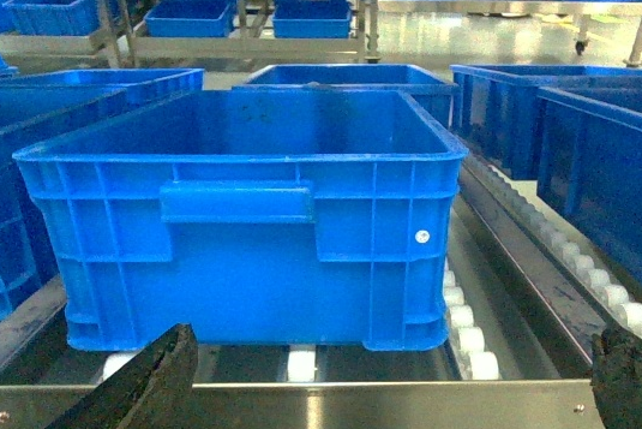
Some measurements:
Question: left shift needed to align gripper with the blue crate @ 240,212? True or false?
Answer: True.

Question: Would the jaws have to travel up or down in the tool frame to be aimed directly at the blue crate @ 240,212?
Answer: Down.

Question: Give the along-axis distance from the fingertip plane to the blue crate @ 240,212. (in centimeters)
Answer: 21.1 centimetres.

